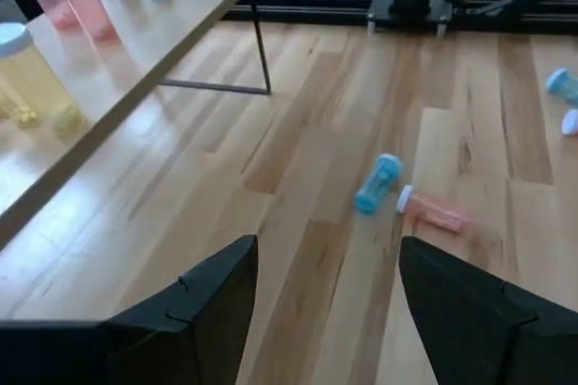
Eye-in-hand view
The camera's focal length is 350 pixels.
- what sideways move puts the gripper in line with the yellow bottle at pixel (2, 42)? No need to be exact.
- 17 cm to the left.
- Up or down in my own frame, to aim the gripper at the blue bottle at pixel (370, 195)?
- Down.
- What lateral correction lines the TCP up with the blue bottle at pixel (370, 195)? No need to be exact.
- 5 cm to the right.
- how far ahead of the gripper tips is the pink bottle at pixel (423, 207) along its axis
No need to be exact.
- About 20 cm.
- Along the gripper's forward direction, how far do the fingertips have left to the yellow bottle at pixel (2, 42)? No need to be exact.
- About 10 cm.
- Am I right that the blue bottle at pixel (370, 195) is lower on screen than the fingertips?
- No.
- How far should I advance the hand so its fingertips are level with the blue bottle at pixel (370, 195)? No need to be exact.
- About 22 cm.
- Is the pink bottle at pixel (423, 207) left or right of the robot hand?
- Right.
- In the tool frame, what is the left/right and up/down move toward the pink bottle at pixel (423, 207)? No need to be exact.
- 10 cm to the right / 7 cm down.
